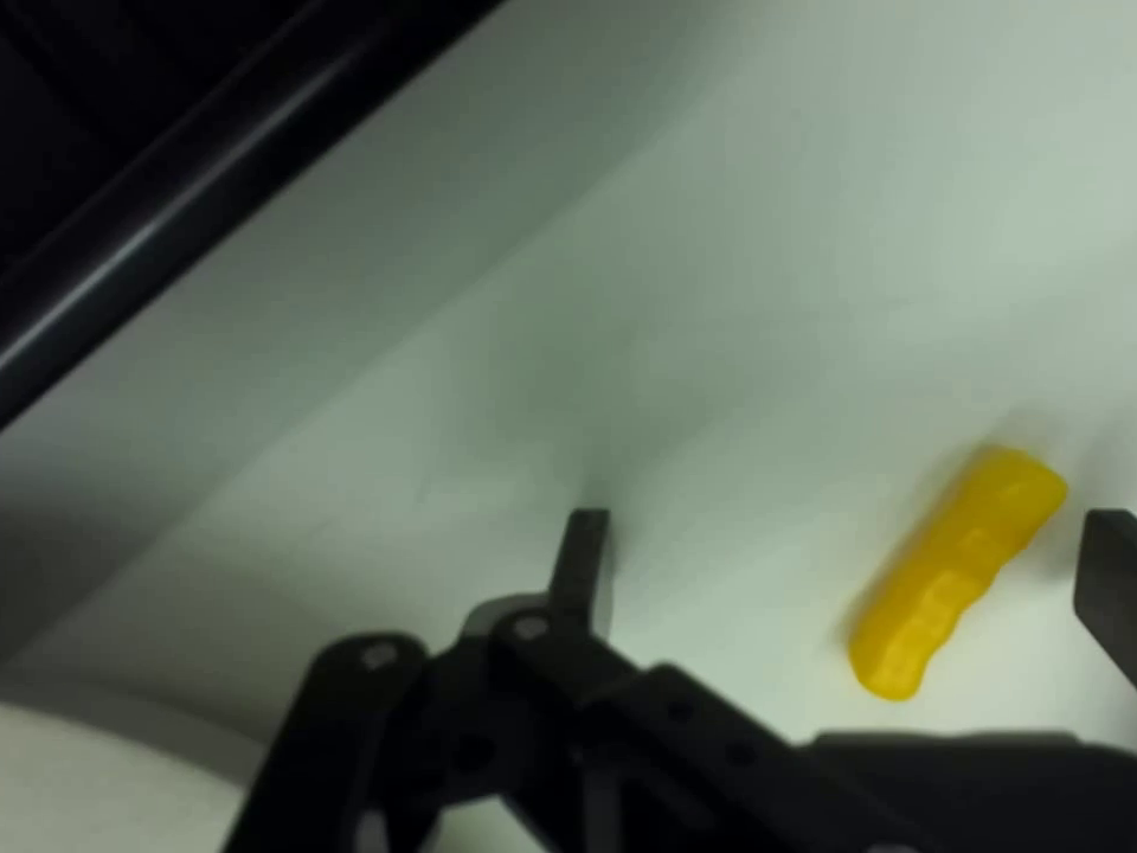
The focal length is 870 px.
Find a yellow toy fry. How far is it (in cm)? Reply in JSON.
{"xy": [957, 573], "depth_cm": 16.3}
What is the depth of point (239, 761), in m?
0.147
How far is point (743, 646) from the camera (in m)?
0.173
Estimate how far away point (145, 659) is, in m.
0.170
